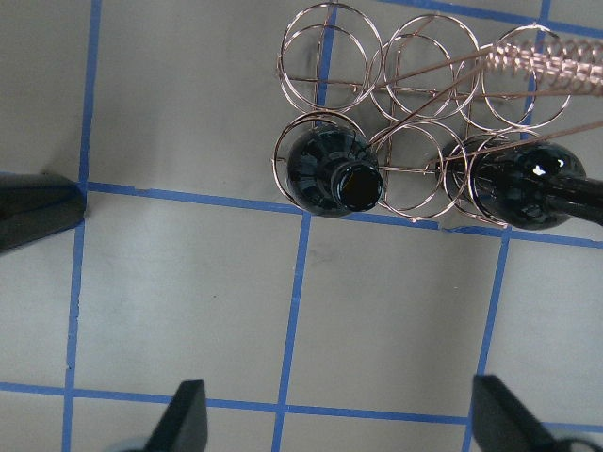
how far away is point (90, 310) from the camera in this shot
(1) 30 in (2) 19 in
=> (2) 19 in
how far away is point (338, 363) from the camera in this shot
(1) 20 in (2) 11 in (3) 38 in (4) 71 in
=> (1) 20 in
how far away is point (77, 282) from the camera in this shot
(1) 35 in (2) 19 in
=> (2) 19 in
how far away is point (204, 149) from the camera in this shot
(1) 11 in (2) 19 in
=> (2) 19 in
